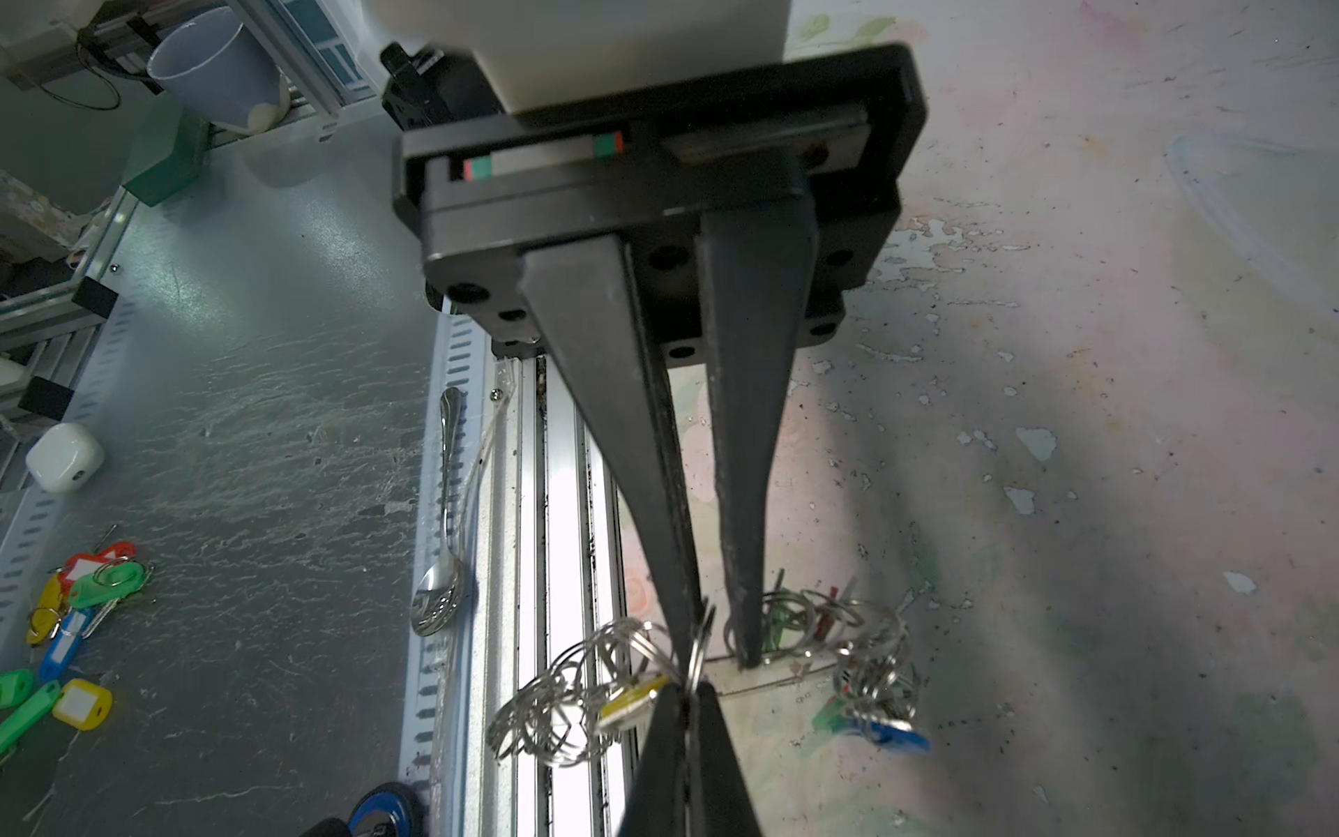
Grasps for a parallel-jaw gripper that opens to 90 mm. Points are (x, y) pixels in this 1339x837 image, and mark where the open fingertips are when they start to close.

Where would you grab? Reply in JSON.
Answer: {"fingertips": [[402, 602], [487, 590]]}

